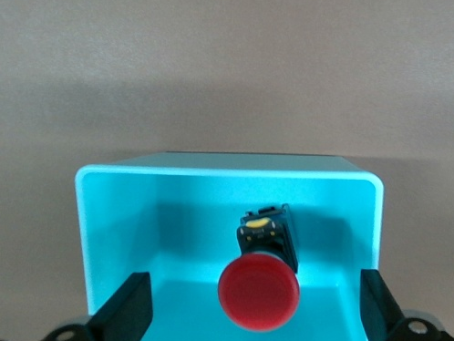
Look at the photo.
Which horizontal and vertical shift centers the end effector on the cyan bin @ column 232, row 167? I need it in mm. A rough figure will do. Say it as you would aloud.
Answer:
Left by fourteen millimetres; up by forty-nine millimetres.
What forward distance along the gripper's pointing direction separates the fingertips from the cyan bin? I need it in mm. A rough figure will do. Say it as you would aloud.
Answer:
Twenty millimetres.
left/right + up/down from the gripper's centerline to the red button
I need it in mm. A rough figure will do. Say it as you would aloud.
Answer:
Right by one millimetre; down by five millimetres.
